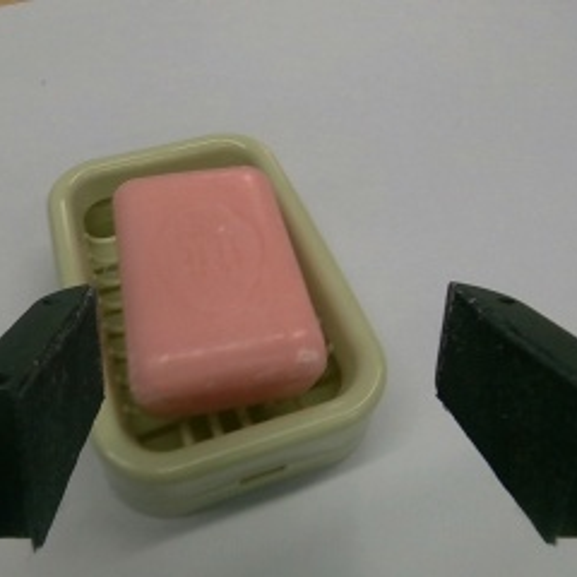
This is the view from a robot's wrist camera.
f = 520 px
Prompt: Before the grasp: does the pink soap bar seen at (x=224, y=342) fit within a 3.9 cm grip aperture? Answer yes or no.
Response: No

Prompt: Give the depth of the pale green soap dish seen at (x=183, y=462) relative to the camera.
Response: 13.3 cm

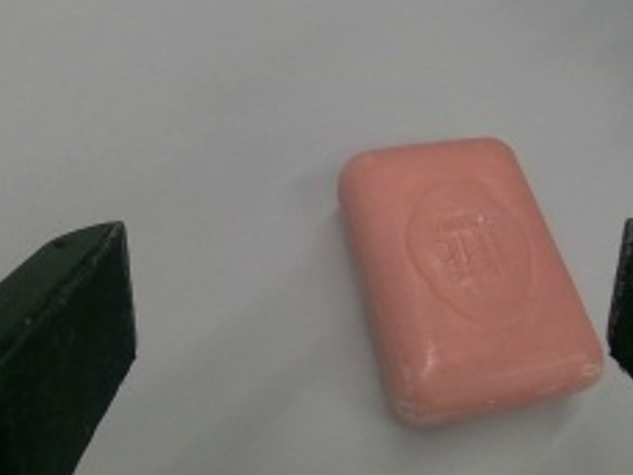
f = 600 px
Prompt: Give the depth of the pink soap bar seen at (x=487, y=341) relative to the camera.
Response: 14.2 cm

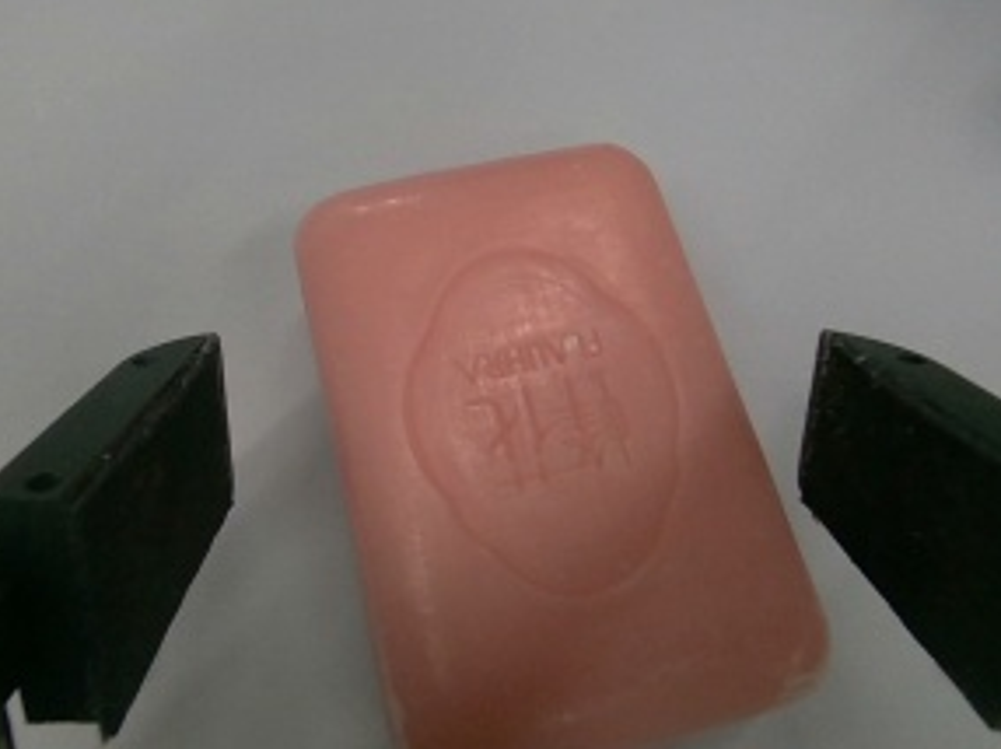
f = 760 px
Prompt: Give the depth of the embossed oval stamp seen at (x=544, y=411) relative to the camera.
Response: 9.1 cm

